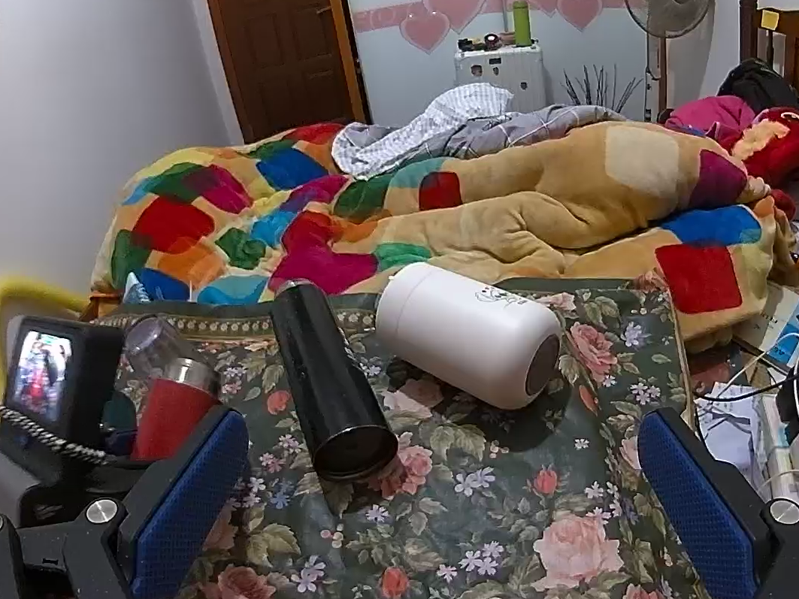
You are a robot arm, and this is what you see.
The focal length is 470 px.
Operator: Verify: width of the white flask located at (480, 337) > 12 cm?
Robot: No
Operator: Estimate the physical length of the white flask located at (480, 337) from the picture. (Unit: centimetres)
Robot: 14.3
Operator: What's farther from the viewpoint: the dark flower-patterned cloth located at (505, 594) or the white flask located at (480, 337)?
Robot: white flask
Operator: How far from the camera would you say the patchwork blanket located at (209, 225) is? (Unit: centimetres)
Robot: 81.5
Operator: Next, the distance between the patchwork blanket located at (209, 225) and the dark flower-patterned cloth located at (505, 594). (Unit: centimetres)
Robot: 81.3
